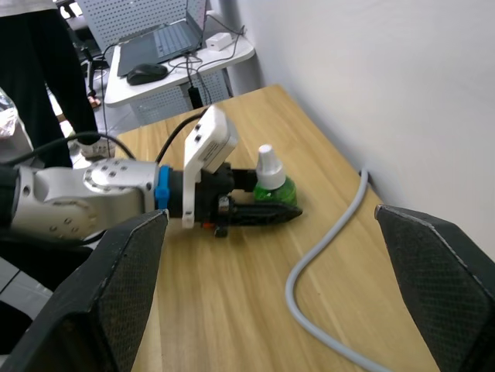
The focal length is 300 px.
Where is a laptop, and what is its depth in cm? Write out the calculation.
Position in the image: (179, 38)
Opposite edges: (118, 74), (205, 16)
Span in the image = √((205 − 118)² + (74 − 16)²) = 105 px
True span ≈ 29.0 cm
Depth = focal length × true span / span in the image = 300 × 29.0 / 105 = 82.9 cm
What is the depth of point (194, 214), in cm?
28.3
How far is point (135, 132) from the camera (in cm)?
50.5
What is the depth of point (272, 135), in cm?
42.5
